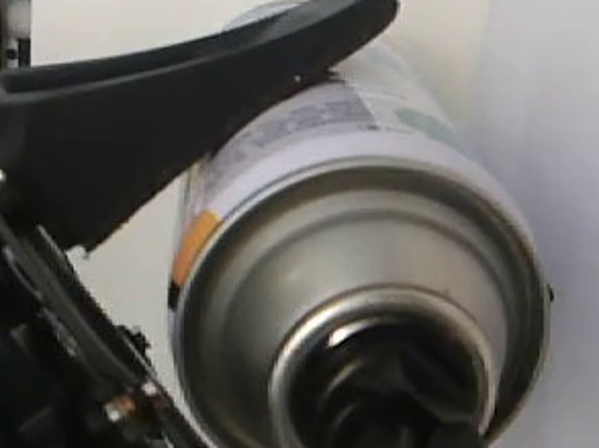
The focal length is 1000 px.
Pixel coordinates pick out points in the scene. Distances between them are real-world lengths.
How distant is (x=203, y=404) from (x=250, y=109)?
0.062 metres

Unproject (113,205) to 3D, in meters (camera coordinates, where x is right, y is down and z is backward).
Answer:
(-0.035, -0.003, -0.195)

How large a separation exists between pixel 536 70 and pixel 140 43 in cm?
33.4

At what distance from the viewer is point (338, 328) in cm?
14.9

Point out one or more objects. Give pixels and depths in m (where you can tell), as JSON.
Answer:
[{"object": "can", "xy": [344, 264], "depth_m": 0.154}, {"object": "nozzle", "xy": [391, 361]}]

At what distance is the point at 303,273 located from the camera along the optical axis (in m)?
0.155

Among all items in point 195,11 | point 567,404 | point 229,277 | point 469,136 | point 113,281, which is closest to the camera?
point 229,277

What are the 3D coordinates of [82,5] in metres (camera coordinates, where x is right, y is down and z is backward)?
(-0.132, -0.135, -0.651)

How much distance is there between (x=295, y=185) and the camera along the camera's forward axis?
6.23 inches

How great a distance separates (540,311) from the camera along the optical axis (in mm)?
166

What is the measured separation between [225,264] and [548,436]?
0.122 metres

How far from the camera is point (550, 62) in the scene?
24.3cm

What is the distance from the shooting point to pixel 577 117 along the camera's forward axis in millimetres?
234

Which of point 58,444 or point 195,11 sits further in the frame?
point 195,11

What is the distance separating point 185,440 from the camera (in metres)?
0.182

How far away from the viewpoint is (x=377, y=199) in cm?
15.8

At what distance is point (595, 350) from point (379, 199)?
97 mm
